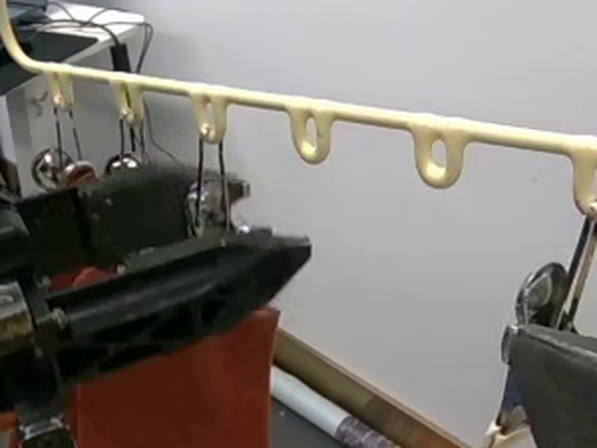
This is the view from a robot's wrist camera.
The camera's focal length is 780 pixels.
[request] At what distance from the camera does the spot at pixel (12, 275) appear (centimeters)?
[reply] Relative to the camera, the spot at pixel (12, 275) sits at a depth of 16.5 centimeters.
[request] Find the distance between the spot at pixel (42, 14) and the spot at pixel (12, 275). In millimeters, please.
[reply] The Euclidean distance from the spot at pixel (42, 14) to the spot at pixel (12, 275) measures 1070 millimeters.
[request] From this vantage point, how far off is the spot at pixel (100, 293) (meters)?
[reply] The camera sees the spot at pixel (100, 293) at a depth of 0.172 meters.
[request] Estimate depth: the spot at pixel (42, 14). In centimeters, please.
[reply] The camera sees the spot at pixel (42, 14) at a depth of 113.5 centimeters.
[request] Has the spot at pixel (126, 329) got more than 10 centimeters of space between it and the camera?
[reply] Yes
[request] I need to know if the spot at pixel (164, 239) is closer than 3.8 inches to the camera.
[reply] No
